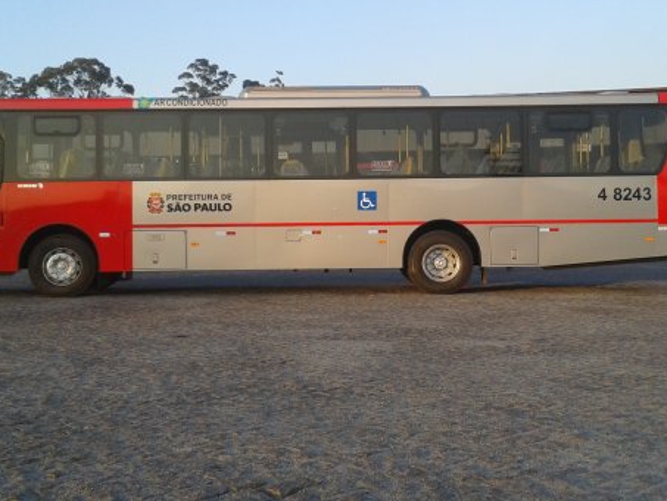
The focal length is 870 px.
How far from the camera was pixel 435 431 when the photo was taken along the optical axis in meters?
5.42

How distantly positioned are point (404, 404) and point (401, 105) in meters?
8.89

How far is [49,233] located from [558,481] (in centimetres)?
1151

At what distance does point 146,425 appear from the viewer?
5576 mm

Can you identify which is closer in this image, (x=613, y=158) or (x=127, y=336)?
(x=127, y=336)

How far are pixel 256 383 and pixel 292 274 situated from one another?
13.5 meters

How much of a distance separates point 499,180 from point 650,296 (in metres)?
3.00

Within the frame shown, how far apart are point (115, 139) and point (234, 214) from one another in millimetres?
2330

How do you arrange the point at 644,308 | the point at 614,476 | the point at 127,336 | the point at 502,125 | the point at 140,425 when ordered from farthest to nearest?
the point at 502,125, the point at 644,308, the point at 127,336, the point at 140,425, the point at 614,476

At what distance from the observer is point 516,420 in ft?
18.7

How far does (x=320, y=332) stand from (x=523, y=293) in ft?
18.7

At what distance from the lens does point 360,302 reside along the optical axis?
13116 mm

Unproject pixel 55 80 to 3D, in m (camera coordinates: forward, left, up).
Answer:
(59.29, 19.17, 11.71)

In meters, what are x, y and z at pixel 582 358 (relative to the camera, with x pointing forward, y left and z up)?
(8.01, -2.29, -0.99)

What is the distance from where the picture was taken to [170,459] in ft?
15.8

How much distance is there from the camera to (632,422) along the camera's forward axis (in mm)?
5634

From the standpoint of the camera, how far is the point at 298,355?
8.24 metres

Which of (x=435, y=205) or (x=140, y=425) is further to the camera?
(x=435, y=205)

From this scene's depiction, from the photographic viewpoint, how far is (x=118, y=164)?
559 inches

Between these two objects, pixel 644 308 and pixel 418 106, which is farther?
pixel 418 106

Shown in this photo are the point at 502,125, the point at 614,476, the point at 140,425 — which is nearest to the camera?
the point at 614,476

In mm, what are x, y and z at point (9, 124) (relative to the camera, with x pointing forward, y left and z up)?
(14141, 5312, 2065)

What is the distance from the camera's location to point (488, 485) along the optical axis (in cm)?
436
